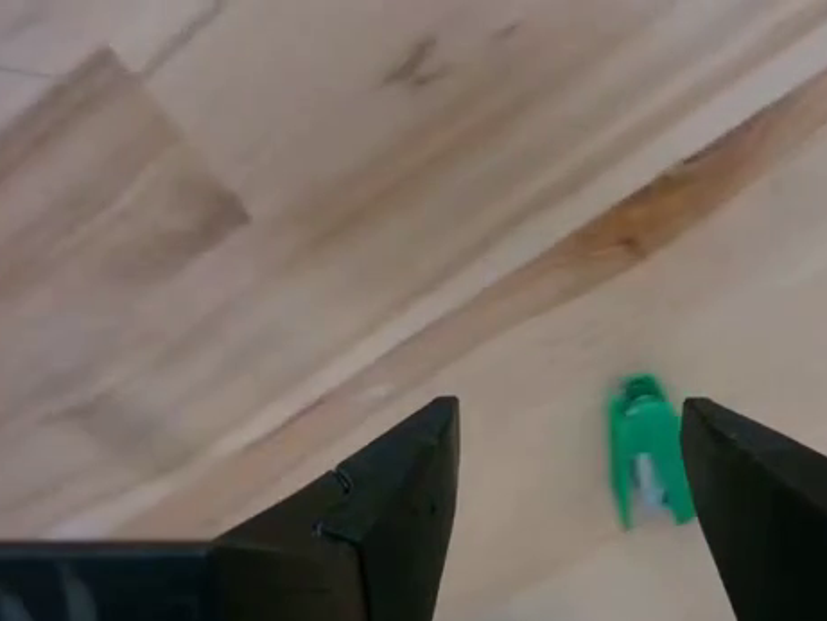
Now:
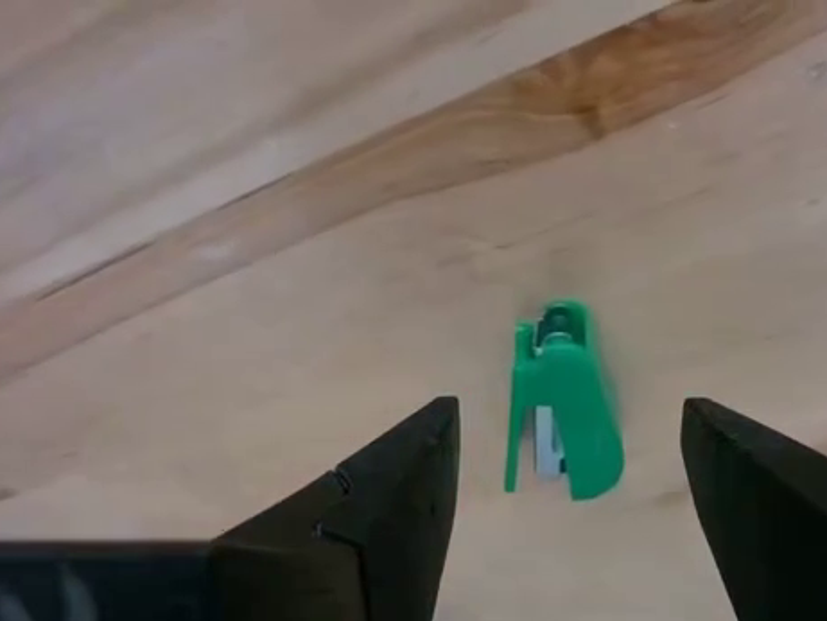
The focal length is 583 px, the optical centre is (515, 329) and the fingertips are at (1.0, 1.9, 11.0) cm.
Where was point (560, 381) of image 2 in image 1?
[648, 431]
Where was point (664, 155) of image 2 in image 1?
[692, 257]
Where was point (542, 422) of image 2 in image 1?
[644, 466]
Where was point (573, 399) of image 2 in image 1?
[661, 443]
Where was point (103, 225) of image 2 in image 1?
[295, 387]
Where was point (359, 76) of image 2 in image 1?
[472, 252]
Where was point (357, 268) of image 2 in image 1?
[485, 381]
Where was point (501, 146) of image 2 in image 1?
[574, 278]
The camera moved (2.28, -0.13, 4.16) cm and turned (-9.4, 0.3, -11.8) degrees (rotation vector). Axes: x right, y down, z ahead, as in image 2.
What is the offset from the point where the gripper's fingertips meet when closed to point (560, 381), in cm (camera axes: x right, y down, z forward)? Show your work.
In image 1: (648, 431)
Lens distortion: small
Without the rotation = (648, 431) rotated by (9.4, -0.3, 11.8) degrees = (629, 359)
Parallax in x = 629 - 560 = 69 px
Pixels from centre = 629 - 515 = 114 px
Depth = (focal length * move right - pixels from centre * move ahead) / parallax = (583 * 2.28 - 114 * 4.16) / 69 = (1329.24 - 474.24) / 69 = 855 / 69 = 12.4 cm
Right of the camera = (x - centre x) * depth / focal length = (560 - 515) * 12.4 / 583 = 1.0 cm
Down from the camera = (y - centre y) * depth / focal length = (381 - 329) * 12.4 / 583 = 1.1 cm
From the fingertips = (right, down, depth) - fingertips = (1.0, 1.1, 12.4) - (1.0, 1.9, 11.0) = (0.0, -0.8, 1.4) cm
Between the fingers? no
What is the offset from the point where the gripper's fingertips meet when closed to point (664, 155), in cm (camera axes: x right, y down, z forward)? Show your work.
In image 1: (692, 257)
Lens distortion: small
Without the rotation = (692, 257) rotated by (9.4, -0.3, 11.8) degrees = (715, 197)
Parallax in x = 715 - 664 = 51 px
Pixels from centre = 715 - 515 = 200 px
Depth = (focal length * move right - pixels from centre * move ahead) / parallax = (583 * 2.28 - 200 * 4.16) / 51 = (1329.24 - 832) / 51 = 497.24 / 51 = 9.7 cm
Right of the camera = (x - centre x) * depth / focal length = (664 - 515) * 9.7 / 583 = 2.5 cm
Down from the camera = (y - centre y) * depth / focal length = (155 - 329) * 9.7 / 583 = -2.9 cm
From the fingertips = (right, down, depth) - fingertips = (2.5, -2.9, 9.7) - (1.0, 1.9, 11.0) = (1.5, -4.8, -1.3) cm
Between the fingers? no
